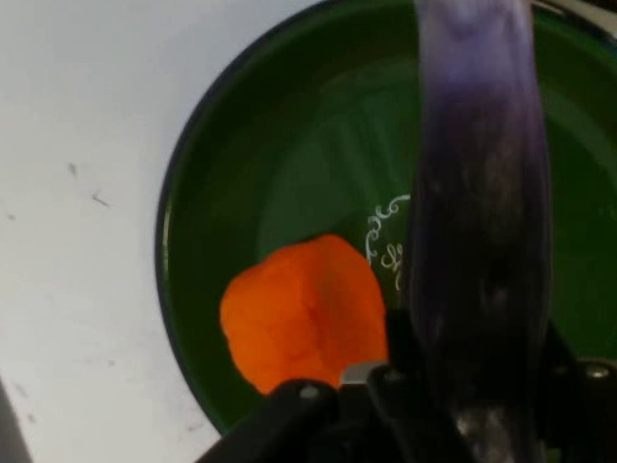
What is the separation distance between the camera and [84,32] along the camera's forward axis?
35.2 cm

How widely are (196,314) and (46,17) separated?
15.9 centimetres

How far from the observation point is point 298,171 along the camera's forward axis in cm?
31.9

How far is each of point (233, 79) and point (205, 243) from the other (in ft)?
0.244

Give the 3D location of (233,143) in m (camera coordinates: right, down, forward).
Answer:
(-0.031, -0.037, 0.312)

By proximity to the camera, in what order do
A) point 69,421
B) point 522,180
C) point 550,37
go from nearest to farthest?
point 522,180
point 550,37
point 69,421

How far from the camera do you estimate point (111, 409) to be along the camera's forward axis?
1.272 feet

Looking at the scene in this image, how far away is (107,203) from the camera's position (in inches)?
14.36

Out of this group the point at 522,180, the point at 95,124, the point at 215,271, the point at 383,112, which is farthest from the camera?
the point at 95,124

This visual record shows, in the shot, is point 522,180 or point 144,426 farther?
point 144,426

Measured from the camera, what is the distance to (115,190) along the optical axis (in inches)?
14.25

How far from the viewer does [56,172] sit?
0.372m

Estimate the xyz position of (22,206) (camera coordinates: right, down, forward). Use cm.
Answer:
(-14.4, -1.3, 38.3)

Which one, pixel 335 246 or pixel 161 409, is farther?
pixel 161 409

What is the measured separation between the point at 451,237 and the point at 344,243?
6.61 inches

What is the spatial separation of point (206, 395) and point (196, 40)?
157mm

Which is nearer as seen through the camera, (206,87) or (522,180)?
(522,180)

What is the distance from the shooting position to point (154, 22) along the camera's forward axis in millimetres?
338

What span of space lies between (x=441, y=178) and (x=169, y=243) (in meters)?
0.195

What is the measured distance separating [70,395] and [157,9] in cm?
20.2

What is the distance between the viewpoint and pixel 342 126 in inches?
12.15

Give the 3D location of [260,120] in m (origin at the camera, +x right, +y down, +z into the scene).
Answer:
(-0.020, -0.046, 0.309)

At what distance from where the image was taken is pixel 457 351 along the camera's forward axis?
0.483 feet
